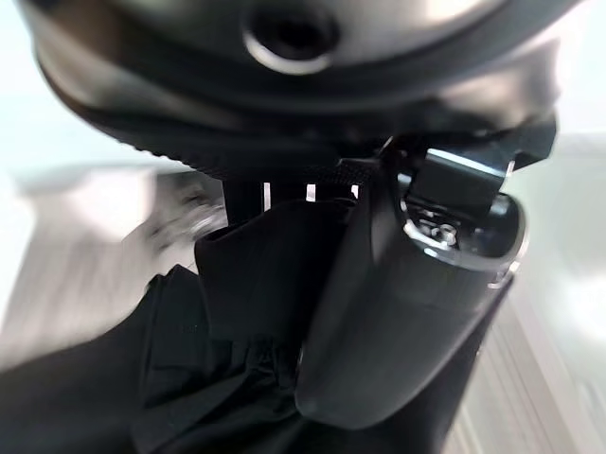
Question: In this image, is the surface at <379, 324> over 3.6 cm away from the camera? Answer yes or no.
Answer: yes

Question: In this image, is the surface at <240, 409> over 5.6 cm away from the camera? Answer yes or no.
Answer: yes

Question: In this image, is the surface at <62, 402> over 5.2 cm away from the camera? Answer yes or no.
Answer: yes

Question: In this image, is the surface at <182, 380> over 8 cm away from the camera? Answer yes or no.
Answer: yes

